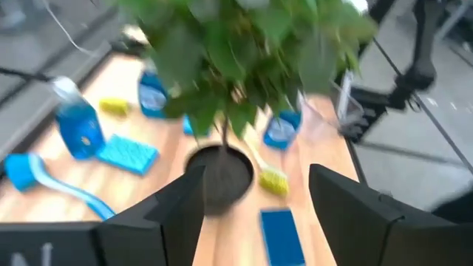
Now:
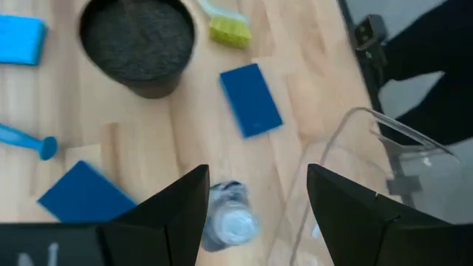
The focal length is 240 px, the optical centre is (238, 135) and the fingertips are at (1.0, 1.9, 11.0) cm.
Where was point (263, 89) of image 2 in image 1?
[292, 232]
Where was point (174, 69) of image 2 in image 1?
[231, 198]
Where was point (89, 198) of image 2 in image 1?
out of view
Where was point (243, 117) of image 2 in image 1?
[272, 251]
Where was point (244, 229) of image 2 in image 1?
out of view
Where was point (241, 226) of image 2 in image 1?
out of view
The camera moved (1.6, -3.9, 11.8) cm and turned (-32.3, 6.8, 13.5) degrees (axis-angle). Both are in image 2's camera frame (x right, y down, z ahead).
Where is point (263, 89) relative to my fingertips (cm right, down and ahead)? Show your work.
In image 1: (292, 232)
Lens distortion: small
Corrected for the turn = (292, 232) rotated by (32.3, -6.8, -13.5) degrees = (265, 81)
Parallax in y = 81 - 89 = -8 px, too small to triangulate
Estimated depth ~ 36.2 cm
Right of the camera = (x - centre x) * depth / focal length = (263 - 238) * 36.2 / 240 = 3.8 cm
Down from the camera = (y - centre y) * depth / focal length = (89 - 135) * 36.2 / 240 = -6.9 cm
Offset = (right, down, depth) - fingertips = (3.8, -6.9, 36.2) - (1.0, 1.9, 11.0) = (2.8, -8.8, 25.2) cm
Between the fingers? no
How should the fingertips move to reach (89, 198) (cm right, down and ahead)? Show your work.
In image 1: out of view, so can't triangulate
Estimated depth ~ 28.4 cm
Right of the camera ~ -17.9 cm
Down from the camera ~ 7.6 cm
Offset = (right, down, depth) - fingertips = (-17.9, 7.6, 28.4) - (1.0, 1.9, 11.0) = (-18.9, 5.7, 17.4) cm
Between the fingers? no
